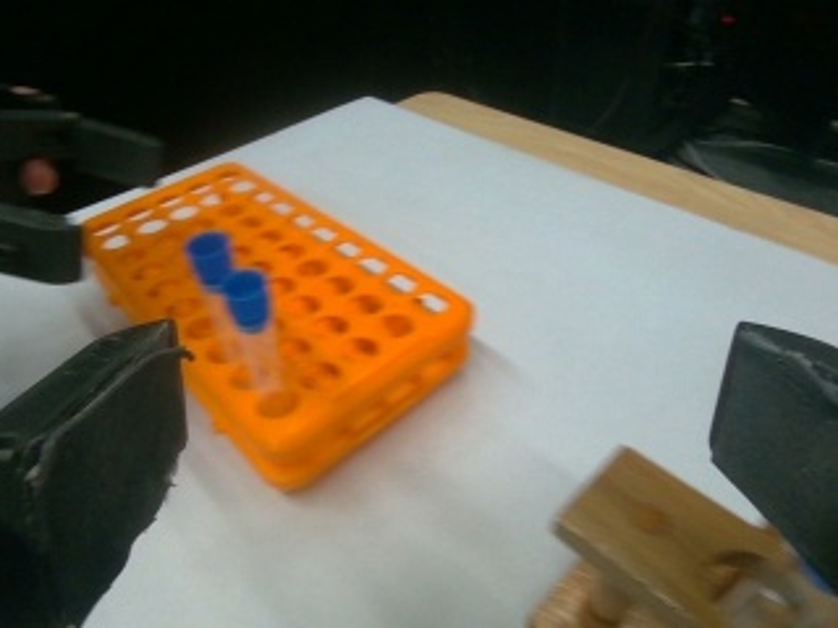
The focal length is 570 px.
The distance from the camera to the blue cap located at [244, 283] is 19.4 centimeters.
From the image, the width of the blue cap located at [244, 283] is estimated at 1.4 centimeters.
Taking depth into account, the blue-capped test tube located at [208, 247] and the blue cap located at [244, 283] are 2.4 centimeters apart.
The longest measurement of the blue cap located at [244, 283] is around 2.1 centimeters.
